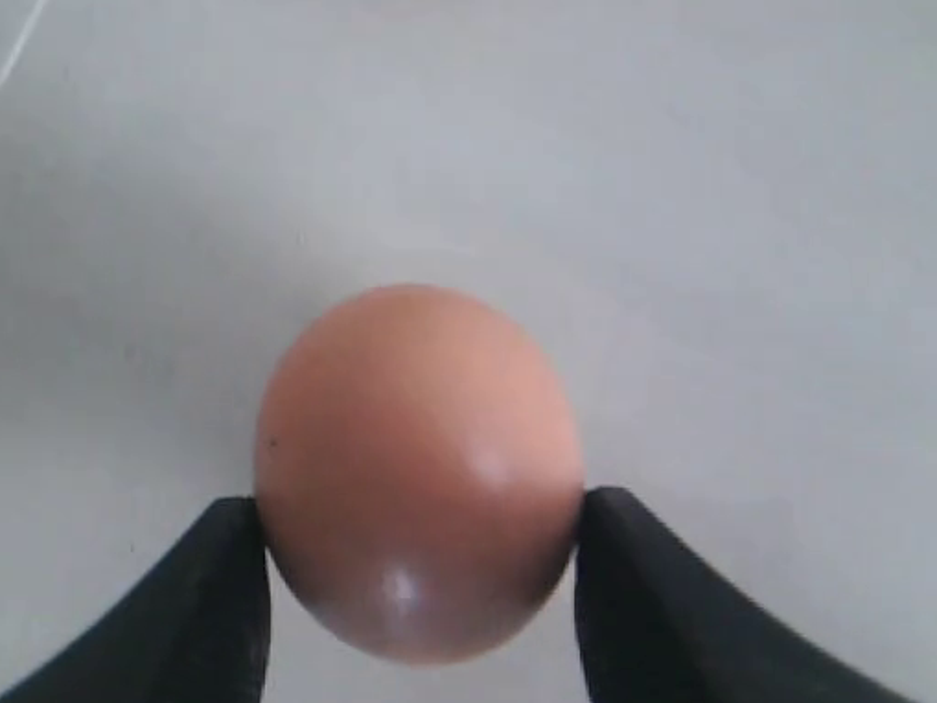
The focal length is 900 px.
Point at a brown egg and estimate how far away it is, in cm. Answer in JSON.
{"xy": [420, 457], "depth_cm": 10.3}
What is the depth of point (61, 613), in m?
0.154
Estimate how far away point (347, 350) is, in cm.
10.9
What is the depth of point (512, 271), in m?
0.151
